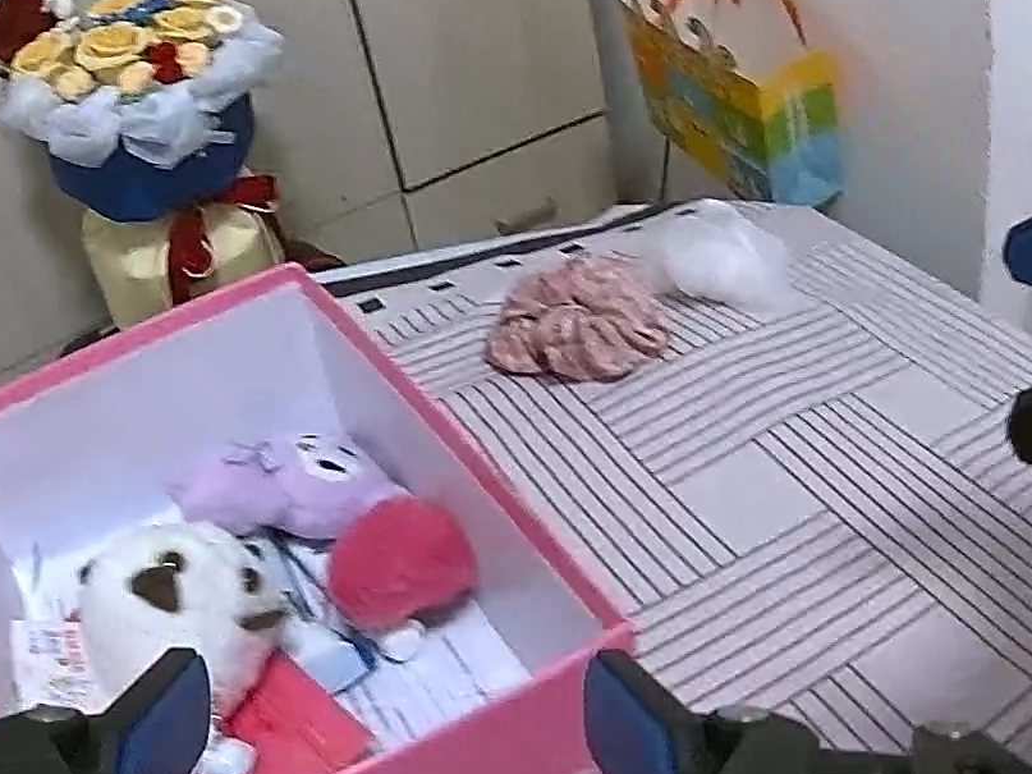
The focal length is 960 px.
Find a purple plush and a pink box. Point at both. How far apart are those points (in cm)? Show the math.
Purple plush: pixel (310, 484), depth ≈ 42.9 cm
Pink box: pixel (68, 456), depth ≈ 46.7 cm
Offset across the image ≈ 12.8 cm
Depth offset = 46.7 - 42.9 = 3.8 cm
Straight-line distance = √(offset across the image² + depth offset²) = √(12.8² + 3.8²) = 13.4 cm
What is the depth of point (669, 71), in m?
0.965
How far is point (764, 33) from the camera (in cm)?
82.9
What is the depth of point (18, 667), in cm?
40.7
